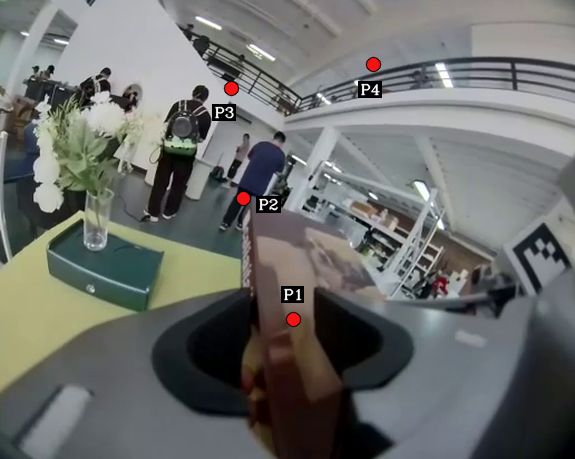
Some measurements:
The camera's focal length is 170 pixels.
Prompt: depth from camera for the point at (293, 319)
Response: 0.12 m

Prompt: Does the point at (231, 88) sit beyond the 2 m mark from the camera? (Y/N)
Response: Y

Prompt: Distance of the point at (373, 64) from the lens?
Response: 3.50 m

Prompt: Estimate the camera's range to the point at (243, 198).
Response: 2.41 m

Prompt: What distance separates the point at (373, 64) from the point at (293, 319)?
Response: 6.84 m

